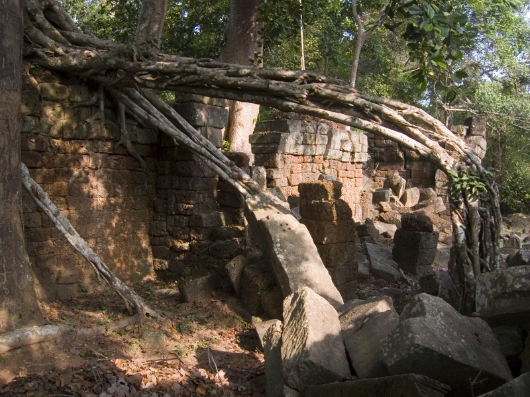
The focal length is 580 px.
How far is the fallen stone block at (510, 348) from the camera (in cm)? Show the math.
Edge pixels: (497, 326), (519, 374)
True size ≈ 37.5 cm
Size in pixels = √((519 − 497)² + (374 − 326)²) = 53 px
Depth = focal length × true size / size in pixels = 580 × 37.5 / 53 = 410.4 cm
